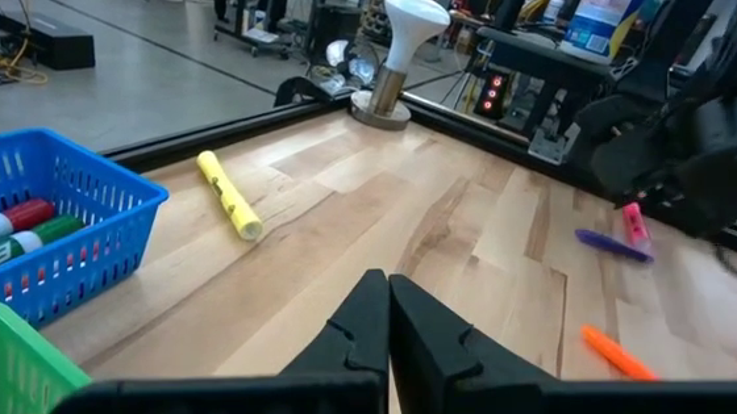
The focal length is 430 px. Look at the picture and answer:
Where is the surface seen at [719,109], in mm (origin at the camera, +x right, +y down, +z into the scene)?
(288, -80, 360)

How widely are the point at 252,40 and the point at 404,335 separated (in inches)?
171.63

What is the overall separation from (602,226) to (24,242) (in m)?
0.574

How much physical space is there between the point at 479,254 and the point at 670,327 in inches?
6.89

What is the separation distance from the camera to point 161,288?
25.7cm

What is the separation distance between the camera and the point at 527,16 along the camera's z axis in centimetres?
104.9

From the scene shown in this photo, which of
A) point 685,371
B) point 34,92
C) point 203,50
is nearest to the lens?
point 685,371

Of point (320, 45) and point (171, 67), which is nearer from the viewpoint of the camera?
point (171, 67)

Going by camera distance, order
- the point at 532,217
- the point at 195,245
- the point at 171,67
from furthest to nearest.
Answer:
the point at 171,67 > the point at 532,217 > the point at 195,245

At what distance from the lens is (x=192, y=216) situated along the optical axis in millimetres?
330

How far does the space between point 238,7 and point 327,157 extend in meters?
4.038

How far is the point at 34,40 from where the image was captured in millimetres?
2518

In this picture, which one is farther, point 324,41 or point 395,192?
point 324,41

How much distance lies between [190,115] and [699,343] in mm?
2575

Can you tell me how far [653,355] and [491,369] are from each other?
1.172 feet

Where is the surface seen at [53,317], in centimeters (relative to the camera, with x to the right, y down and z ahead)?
(-16.5, 5.8, 21.3)

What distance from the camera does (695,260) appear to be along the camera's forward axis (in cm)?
52.1

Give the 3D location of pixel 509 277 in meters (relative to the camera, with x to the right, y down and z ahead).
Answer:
(0.124, 0.063, 0.378)

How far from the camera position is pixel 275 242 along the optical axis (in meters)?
0.331

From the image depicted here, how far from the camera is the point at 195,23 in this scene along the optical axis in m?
4.424

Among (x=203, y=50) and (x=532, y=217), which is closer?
(x=532, y=217)

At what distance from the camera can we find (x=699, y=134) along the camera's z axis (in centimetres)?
36.9

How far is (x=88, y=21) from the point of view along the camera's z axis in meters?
3.508
